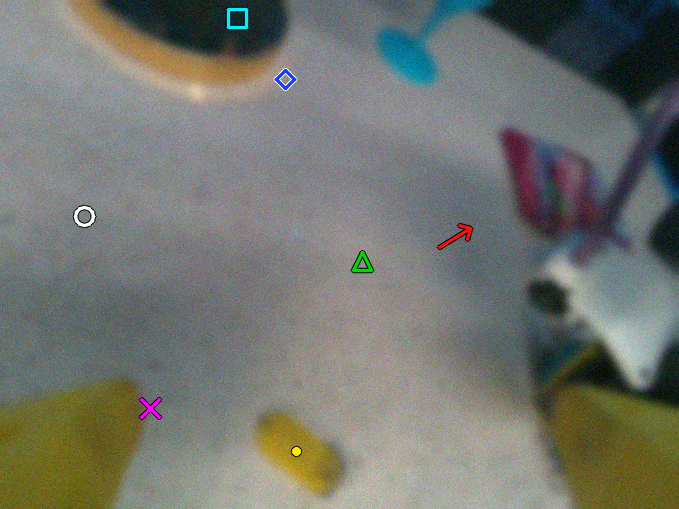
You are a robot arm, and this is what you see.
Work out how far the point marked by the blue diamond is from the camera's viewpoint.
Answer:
~32.8 cm
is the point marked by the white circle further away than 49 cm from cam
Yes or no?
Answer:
no
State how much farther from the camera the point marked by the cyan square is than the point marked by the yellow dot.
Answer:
~9.1 cm
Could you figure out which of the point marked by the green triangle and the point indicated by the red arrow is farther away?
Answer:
the point indicated by the red arrow
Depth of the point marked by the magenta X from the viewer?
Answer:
~18.8 cm
